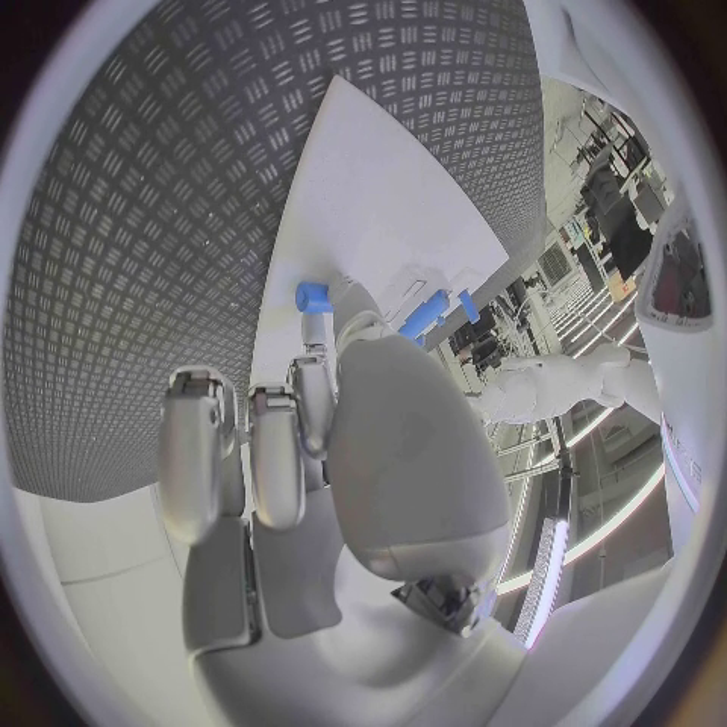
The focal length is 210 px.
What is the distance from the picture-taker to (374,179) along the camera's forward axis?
0.082 metres

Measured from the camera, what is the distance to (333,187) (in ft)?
0.252

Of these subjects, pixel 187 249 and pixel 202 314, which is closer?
pixel 187 249

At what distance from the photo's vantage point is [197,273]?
2.95 inches

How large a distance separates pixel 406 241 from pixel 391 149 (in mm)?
64

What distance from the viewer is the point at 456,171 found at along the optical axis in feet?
0.319

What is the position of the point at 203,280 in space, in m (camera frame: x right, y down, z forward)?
(-0.075, -0.032, 0.080)

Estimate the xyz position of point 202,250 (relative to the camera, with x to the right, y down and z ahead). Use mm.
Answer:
(-67, -39, 68)

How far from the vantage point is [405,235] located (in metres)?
0.125

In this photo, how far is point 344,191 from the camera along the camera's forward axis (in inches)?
3.20

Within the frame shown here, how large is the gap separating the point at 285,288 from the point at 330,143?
0.070 metres

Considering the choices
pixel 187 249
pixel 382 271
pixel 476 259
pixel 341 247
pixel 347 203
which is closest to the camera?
pixel 187 249

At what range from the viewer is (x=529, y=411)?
1.047ft

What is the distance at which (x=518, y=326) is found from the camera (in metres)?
0.678

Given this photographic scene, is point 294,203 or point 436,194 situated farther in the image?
point 436,194

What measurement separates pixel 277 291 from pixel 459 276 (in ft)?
0.732

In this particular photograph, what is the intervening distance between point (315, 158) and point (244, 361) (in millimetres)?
138

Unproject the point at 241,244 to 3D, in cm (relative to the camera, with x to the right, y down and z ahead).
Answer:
(-5.3, -4.3, 7.9)

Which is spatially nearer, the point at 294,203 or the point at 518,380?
the point at 294,203

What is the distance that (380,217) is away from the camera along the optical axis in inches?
4.08

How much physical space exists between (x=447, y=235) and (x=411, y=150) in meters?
0.088

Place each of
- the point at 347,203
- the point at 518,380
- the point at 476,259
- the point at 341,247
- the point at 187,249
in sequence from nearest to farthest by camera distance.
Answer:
the point at 187,249
the point at 347,203
the point at 341,247
the point at 476,259
the point at 518,380

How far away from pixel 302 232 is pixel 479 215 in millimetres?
153
